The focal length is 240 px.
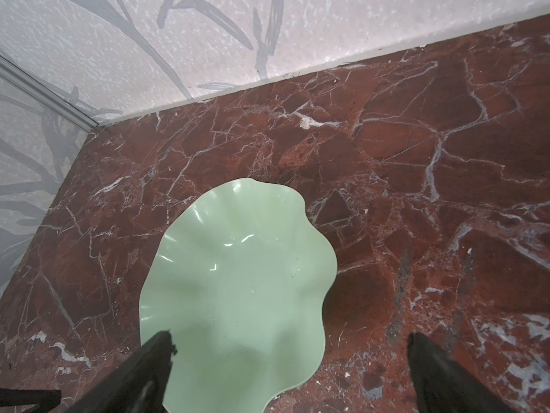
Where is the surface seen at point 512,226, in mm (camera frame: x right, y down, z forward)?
(221, 17, 210)

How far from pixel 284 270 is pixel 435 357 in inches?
8.45

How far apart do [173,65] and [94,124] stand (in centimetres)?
41.1

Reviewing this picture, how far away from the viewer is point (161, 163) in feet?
1.612

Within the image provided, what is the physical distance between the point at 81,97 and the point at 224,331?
28.19 inches

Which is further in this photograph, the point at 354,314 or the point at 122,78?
the point at 122,78

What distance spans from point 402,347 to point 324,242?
11.4 cm

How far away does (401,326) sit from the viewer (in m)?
0.217

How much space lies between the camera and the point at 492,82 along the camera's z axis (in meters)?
0.267

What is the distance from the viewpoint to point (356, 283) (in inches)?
9.77

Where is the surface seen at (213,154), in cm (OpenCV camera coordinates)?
(-11.0, -8.7, 43.3)

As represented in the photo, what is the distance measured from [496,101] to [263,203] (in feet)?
0.937

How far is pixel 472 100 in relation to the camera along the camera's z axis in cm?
26.9

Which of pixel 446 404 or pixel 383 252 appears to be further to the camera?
pixel 383 252

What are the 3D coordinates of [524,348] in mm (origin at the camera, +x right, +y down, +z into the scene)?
(198, 105, 178)

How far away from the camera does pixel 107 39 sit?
48.6cm

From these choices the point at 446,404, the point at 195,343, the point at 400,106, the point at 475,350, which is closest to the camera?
the point at 446,404

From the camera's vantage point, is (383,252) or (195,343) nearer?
(383,252)

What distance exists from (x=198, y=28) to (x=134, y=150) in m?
0.285

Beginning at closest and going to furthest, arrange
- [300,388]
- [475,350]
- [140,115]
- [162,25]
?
[475,350], [300,388], [162,25], [140,115]

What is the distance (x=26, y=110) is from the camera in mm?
639

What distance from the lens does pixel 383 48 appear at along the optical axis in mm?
380

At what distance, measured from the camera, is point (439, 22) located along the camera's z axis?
1.104ft
